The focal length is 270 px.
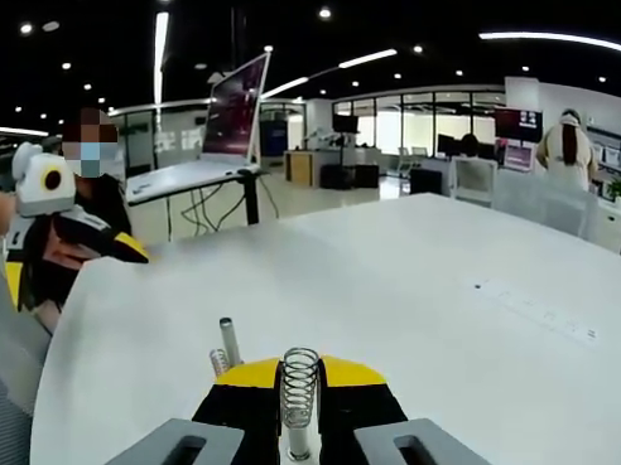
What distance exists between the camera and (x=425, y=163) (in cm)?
454.5

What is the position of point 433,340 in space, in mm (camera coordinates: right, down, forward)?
(137, 117, 255)

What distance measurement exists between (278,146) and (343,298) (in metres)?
5.59

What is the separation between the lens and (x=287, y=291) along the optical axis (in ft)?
1.20

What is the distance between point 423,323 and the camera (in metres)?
0.29

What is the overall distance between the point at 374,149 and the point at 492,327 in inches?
221.71

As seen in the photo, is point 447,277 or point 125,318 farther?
point 447,277

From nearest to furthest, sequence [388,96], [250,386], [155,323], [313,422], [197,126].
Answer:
[250,386] → [313,422] → [155,323] → [197,126] → [388,96]

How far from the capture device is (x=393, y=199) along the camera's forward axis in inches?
37.04

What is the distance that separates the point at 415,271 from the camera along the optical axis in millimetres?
413

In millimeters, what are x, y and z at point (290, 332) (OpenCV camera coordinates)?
(-21, 110, 282)

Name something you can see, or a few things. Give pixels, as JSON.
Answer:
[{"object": "spring", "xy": [302, 387]}]

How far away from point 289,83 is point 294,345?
233.22 inches

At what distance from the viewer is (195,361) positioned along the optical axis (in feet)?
0.75

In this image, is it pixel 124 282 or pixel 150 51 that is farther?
pixel 150 51

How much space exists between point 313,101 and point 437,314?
19.737 ft

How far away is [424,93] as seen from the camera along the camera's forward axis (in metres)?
4.92

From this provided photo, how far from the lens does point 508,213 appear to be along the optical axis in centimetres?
85.7
